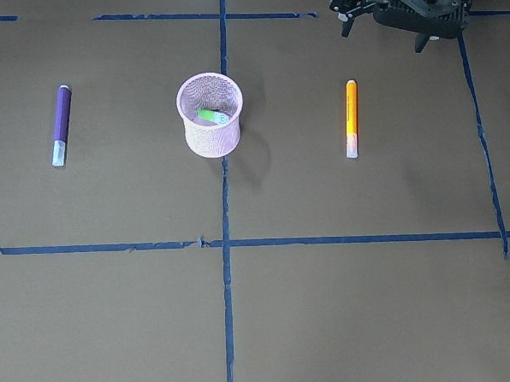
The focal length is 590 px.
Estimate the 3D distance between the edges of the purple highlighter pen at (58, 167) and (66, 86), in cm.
13.2
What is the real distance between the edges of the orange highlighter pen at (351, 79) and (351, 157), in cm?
13.1
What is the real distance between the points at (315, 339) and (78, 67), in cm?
55.7
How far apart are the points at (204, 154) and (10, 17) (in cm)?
41.0
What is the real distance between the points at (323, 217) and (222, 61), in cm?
30.5
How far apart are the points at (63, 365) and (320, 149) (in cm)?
46.5
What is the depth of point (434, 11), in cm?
54.1
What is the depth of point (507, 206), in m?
0.879
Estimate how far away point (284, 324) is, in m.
0.788
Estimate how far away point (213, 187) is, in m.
0.866
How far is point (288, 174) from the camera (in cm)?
88.4
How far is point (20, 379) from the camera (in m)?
0.749
